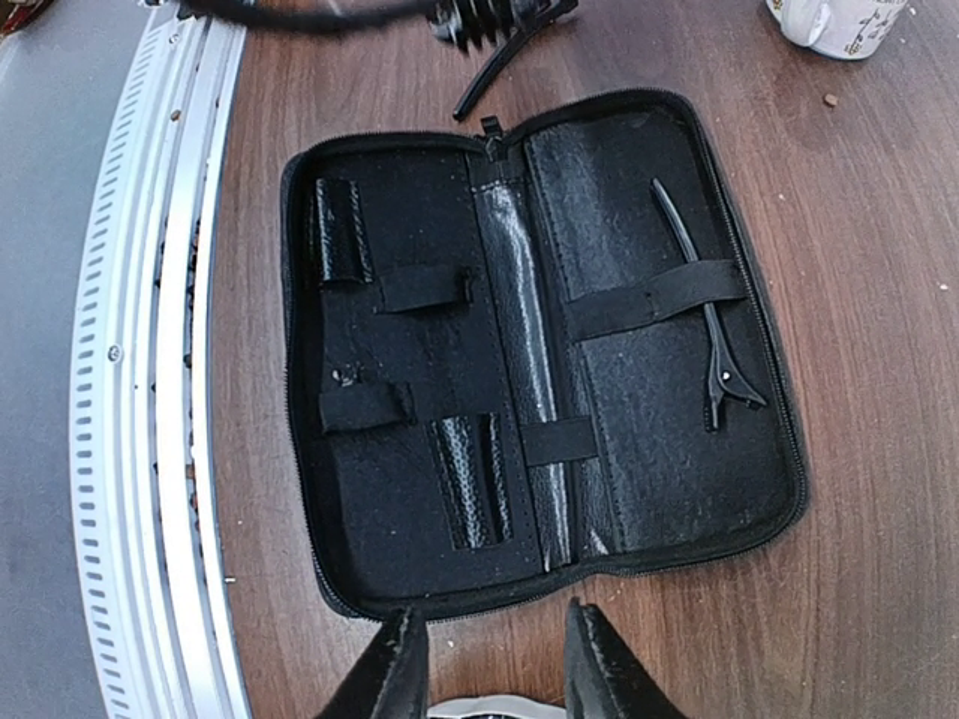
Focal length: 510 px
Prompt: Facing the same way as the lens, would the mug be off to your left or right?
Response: right

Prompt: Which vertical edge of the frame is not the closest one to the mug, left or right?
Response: left

